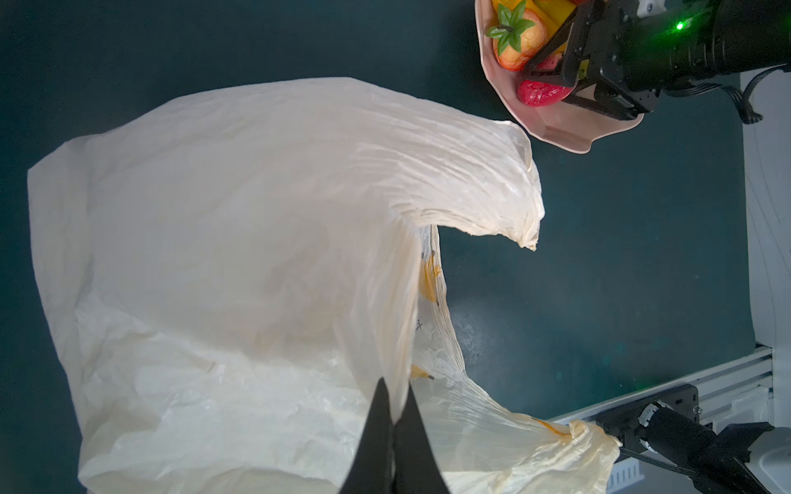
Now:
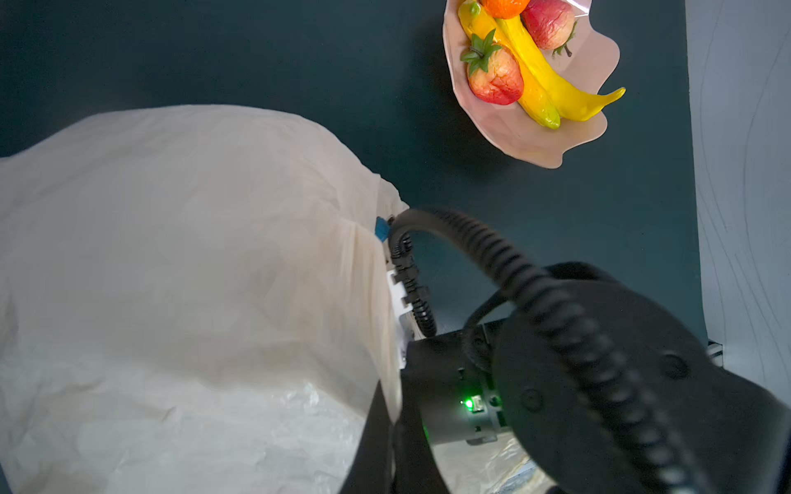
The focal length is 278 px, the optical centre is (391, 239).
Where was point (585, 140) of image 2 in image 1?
[617, 130]
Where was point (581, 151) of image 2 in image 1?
[616, 139]
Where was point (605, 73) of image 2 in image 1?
hidden
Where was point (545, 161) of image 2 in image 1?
[572, 147]
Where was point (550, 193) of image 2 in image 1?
[580, 182]
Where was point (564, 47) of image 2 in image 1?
hidden
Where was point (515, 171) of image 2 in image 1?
[543, 158]
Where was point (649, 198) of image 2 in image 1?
[691, 190]
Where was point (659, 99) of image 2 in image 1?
hidden
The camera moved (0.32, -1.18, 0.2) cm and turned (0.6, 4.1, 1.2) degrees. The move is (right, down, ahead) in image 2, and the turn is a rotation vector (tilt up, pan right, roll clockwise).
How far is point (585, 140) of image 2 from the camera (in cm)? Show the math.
Match in image 1: (617, 130)
Lens distortion: small
With the camera's turn undone = (617, 130) rotated by (-0.6, -4.1, -1.2) degrees = (583, 135)
Shift in y = 135 - 140 = -5 px, too small to triangulate
Estimated depth ≈ 33.9 cm
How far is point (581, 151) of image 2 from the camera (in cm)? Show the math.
Match in image 1: (616, 139)
Lens distortion: small
With the camera's turn undone = (616, 139) rotated by (-0.6, -4.1, -1.2) degrees = (582, 143)
Shift in y = 143 - 151 = -8 px, too small to triangulate
Estimated depth ≈ 41.4 cm
